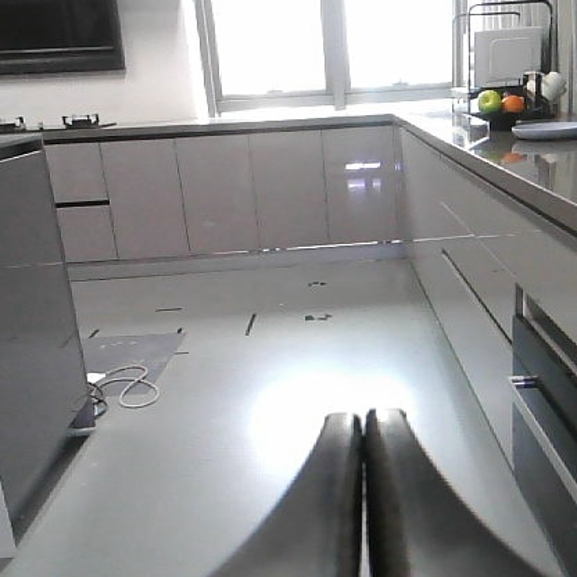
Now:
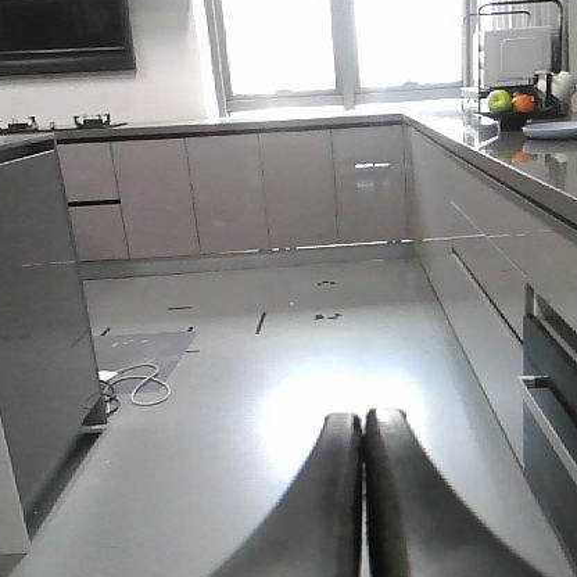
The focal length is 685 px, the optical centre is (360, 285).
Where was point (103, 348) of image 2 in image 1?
[91, 350]
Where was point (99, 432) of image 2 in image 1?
[86, 434]
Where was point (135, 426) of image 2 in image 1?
[123, 428]
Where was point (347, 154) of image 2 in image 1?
[337, 155]
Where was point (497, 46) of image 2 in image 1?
[487, 47]
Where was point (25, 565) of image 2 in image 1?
[12, 569]
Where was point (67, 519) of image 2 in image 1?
[54, 522]
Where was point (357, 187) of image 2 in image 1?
[347, 188]
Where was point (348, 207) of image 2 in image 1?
[339, 207]
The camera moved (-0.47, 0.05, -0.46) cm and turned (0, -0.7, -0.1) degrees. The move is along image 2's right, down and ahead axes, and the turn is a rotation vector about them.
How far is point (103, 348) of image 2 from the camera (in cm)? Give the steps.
Same point in image 1: (91, 350)
Lens distortion: small
With the camera's turn undone = (91, 350) rotated by (0, 0.7, 0.1) degrees = (101, 349)
Disparity in x = 101 - 103 = -2 px, too small to triangulate
Depth by eye: about 285.5 cm
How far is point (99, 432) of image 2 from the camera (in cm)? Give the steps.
Same point in image 1: (86, 434)
Lens distortion: small
With the camera's turn undone = (86, 434) rotated by (0, 0.7, 0.1) degrees = (95, 433)
Disparity in x = 95 - 99 = -4 px, too small to triangulate
Depth by eye: about 214.7 cm
